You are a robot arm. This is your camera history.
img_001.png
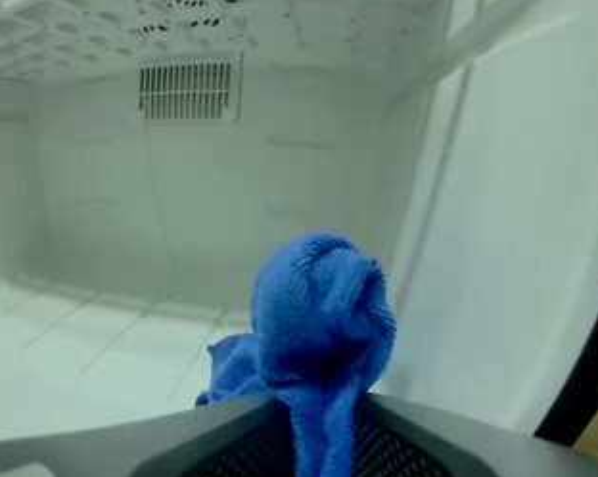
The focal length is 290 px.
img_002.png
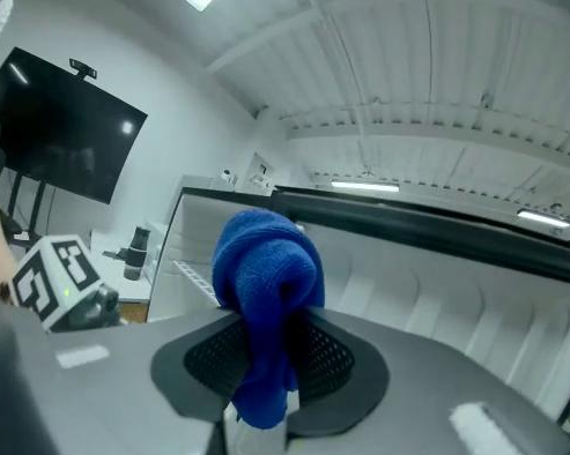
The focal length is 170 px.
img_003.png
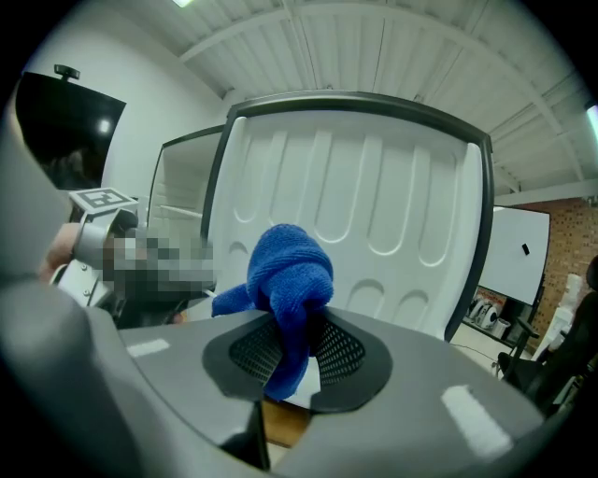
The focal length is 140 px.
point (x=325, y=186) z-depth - 0.169m
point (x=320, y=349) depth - 0.084m
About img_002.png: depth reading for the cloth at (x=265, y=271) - 0.083m
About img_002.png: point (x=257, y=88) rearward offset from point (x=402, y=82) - 0.677m
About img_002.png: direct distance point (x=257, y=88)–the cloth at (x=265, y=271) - 2.596m
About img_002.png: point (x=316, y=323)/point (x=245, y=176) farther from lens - point (x=245, y=176)
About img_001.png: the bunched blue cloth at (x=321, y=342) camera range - 0.087m
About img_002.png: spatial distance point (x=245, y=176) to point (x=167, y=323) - 2.251m
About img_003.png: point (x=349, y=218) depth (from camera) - 0.166m
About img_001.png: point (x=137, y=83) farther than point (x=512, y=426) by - 0.179m
